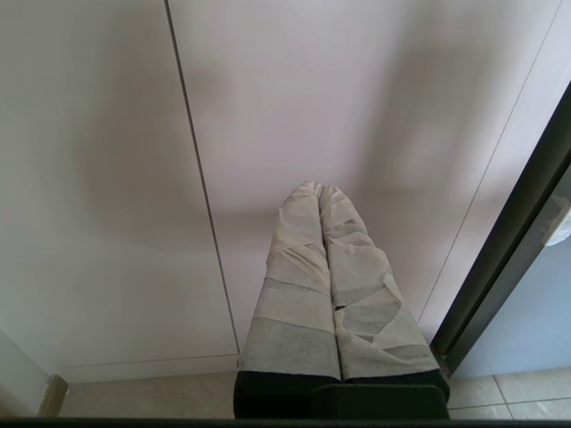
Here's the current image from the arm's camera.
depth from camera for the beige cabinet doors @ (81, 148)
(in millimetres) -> 526 millimetres.
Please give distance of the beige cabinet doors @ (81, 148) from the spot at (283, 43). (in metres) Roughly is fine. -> 0.30 metres.
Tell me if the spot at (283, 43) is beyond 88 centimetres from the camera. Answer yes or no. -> No.
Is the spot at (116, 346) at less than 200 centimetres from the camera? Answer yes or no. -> Yes.
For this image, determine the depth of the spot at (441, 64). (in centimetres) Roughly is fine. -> 51 centimetres.
